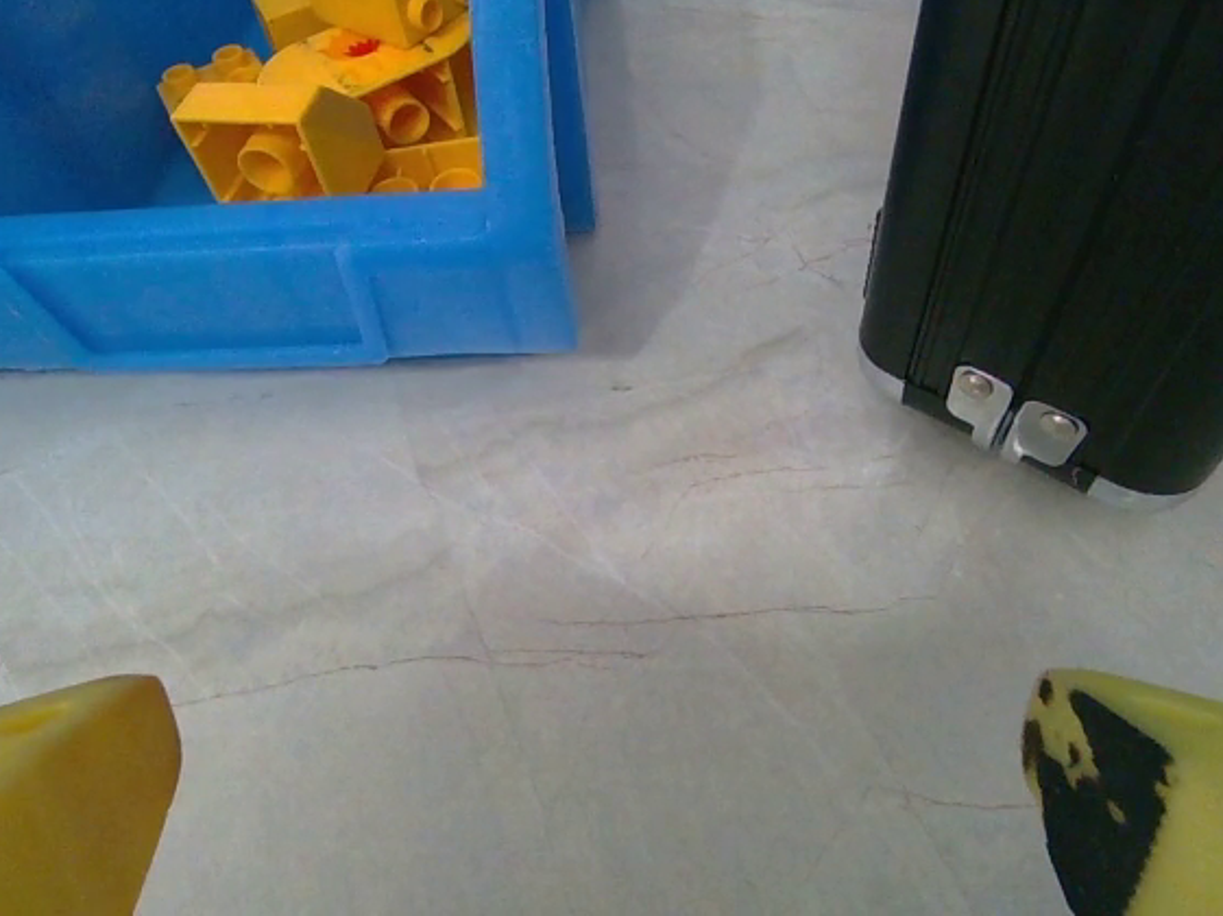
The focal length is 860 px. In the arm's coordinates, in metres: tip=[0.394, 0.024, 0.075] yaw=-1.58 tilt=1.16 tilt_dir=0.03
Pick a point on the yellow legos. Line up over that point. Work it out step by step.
Yellow legos: at (352, 66)
Going straight down, the gripper lands at: (632, 850)
Error right in the image ≈ -0.068 m
Error up in the image ≈ 0.184 m
Image right, in the arm's axes = (cos(yaw), sin(yaw)) = (cos(-1.58), sin(-1.58)) = (-0.009, -1.000)
Image up, in the arm's axes = (-sin(yaw), cos(yaw)) = (1.000, -0.009)
Move = error right × image right + error up × image up = -0.068 × (-0.009, -1.000) + 0.184 × (1.000, -0.009) = (0.185, 0.066) m
Target = tip + move = (0.394, 0.024) + (0.185, 0.066) = (0.579, 0.090) m
Length of the move = √(0.185² + 0.066²) = 0.196 m
Already lined up (within 0.02 m)? 0.196 ≥ 0.02, so no
